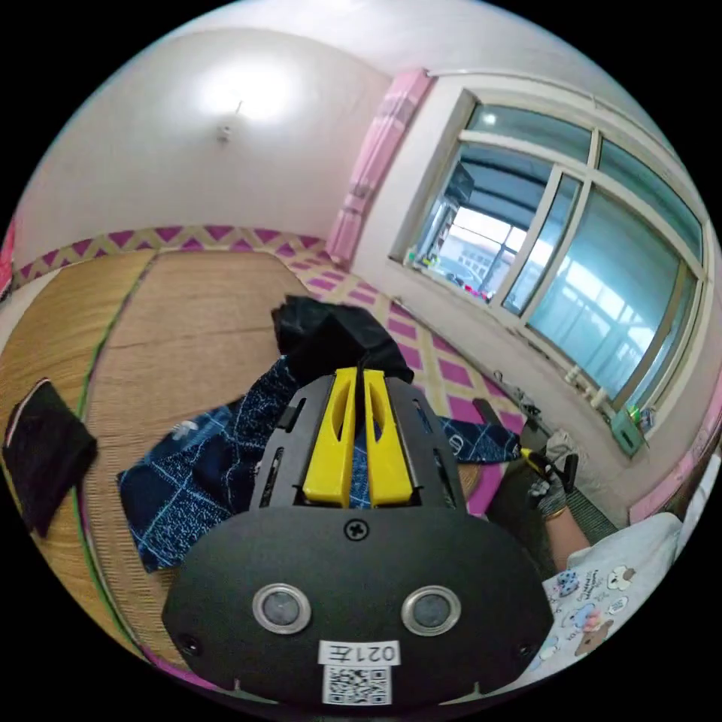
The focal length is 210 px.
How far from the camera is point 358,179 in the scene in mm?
1379

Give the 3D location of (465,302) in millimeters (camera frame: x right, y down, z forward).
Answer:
(625, -396, 1177)

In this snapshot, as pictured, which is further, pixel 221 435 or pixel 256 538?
pixel 221 435

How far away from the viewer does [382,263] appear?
1612 mm

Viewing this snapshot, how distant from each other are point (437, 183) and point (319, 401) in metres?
1.965

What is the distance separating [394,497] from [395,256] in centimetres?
179.2

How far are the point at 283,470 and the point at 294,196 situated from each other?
6.891ft

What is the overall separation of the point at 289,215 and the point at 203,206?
0.754 meters

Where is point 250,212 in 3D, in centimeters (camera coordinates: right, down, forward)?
(-94.4, -129.1, 133.9)

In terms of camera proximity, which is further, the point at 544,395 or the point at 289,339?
the point at 544,395

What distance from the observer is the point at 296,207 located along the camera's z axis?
4.927 feet

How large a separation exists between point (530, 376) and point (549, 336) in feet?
0.987

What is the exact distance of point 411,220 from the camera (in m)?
1.425

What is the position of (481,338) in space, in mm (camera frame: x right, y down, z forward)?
(700, -170, 1140)

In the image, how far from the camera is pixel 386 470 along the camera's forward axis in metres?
0.069

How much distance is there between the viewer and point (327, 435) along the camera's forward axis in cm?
8.1

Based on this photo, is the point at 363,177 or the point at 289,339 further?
the point at 363,177

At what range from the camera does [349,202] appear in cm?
150.6

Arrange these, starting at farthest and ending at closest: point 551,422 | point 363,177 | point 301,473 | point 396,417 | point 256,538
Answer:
point 363,177, point 551,422, point 396,417, point 301,473, point 256,538

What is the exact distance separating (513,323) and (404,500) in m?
1.398

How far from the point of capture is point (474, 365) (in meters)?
1.133

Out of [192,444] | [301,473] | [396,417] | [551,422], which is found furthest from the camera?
[551,422]

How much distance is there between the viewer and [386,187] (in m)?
1.413
